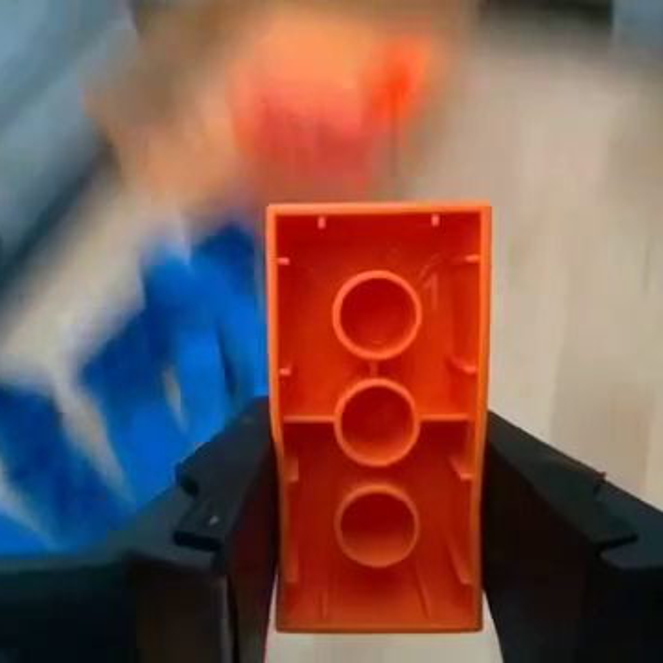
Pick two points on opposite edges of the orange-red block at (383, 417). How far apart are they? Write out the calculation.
Actual size ≈ 3.1 cm
Opposite edges: (271, 417), (487, 417)
Size in pixels = 487 - 271 = 216 px
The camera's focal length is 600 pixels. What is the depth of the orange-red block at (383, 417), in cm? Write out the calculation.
Depth = focal length · actual size / size in pixels = 600 · 3.1 / 216 = 8.6 cm
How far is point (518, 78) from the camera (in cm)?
40.3
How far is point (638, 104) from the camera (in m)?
0.39
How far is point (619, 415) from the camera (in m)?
0.29
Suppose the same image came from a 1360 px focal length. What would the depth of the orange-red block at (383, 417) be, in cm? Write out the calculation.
Depth = focal length · actual size / size in pixels = 1360 · 3.1 / 216 = 19.5 cm
